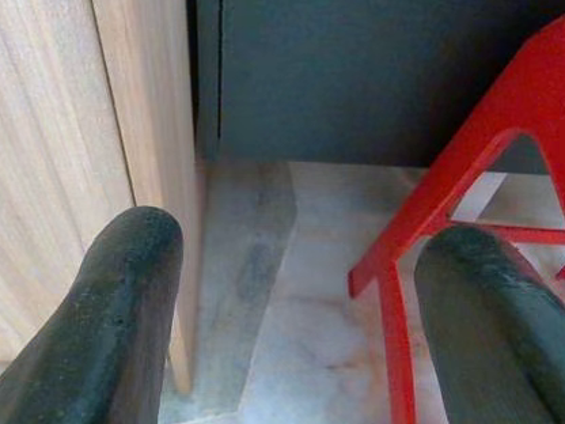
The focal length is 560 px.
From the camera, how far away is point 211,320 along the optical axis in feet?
2.296

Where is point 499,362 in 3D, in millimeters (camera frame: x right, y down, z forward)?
(28, 20, 73)

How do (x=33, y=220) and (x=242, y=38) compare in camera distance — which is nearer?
(x=33, y=220)

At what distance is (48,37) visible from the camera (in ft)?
0.706

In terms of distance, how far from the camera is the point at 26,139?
0.264 m

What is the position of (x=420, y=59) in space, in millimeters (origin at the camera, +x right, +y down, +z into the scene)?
(109, -121, 447)

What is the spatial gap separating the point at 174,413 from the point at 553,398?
62.1 centimetres

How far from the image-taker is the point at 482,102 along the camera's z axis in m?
0.458

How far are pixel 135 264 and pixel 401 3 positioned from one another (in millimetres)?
376

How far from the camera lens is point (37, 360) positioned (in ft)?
0.195

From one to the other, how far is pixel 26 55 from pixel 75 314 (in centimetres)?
19.1

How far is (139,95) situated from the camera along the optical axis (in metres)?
0.248

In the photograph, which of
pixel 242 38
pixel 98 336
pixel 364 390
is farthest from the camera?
pixel 364 390

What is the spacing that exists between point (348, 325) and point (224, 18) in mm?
441

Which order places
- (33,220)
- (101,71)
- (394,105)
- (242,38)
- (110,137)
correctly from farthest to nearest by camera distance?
1. (394,105)
2. (242,38)
3. (33,220)
4. (110,137)
5. (101,71)

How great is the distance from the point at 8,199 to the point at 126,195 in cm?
6.9

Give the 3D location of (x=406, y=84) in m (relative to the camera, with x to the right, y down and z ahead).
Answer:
(0.103, -0.105, 0.469)

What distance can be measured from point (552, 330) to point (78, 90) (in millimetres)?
220

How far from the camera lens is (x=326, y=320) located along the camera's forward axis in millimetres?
720

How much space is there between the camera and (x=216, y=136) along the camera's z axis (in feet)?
1.695

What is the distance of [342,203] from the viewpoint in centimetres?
84.1

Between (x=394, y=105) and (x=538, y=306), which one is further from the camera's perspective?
(x=394, y=105)
